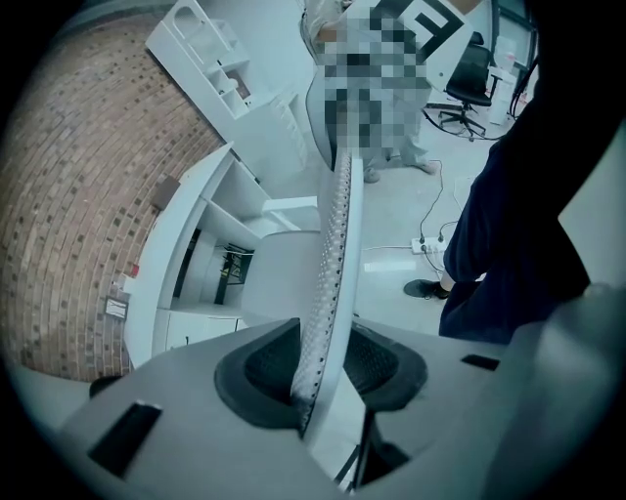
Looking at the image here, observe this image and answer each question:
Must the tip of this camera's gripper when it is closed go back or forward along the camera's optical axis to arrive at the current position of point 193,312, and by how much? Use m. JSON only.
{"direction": "forward", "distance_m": 0.393}

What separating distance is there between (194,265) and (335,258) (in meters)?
1.155

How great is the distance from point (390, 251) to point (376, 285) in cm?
23.2

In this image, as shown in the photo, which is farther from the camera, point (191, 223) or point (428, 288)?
point (428, 288)

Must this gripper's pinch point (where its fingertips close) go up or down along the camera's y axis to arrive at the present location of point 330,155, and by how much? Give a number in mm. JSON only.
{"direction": "up", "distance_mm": 157}

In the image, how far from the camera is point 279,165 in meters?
1.415

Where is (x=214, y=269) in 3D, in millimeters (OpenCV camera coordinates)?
(-828, 179, 1069)

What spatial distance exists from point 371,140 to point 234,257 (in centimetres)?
137.0

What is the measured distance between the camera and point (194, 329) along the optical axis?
48.7 centimetres

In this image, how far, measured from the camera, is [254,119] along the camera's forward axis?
94.5 centimetres

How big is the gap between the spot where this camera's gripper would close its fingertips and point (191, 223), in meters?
0.689

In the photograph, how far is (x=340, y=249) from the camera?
9.5cm

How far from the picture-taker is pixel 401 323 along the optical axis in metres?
0.682

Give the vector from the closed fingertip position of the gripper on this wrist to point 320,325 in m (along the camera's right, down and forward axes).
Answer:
(-0.005, -0.009, -0.032)

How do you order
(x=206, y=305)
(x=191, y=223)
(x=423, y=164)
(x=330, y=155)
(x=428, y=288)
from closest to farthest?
(x=330, y=155) < (x=191, y=223) < (x=428, y=288) < (x=206, y=305) < (x=423, y=164)

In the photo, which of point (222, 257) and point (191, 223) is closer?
point (191, 223)

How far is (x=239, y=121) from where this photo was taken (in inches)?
37.31

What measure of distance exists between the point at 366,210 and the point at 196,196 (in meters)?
1.001

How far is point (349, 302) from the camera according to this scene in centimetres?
8.1

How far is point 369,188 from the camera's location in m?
1.070

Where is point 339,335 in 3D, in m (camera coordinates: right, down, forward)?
(0.013, 0.049, 0.074)

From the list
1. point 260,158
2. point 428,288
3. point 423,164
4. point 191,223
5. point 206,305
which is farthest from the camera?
point 260,158

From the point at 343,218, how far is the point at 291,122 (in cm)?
156.0

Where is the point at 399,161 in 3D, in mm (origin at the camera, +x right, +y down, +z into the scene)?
(731, -751, 1080)

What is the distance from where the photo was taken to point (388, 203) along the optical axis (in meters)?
0.974

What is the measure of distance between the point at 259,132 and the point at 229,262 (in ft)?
3.921

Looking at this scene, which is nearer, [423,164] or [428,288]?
[428,288]
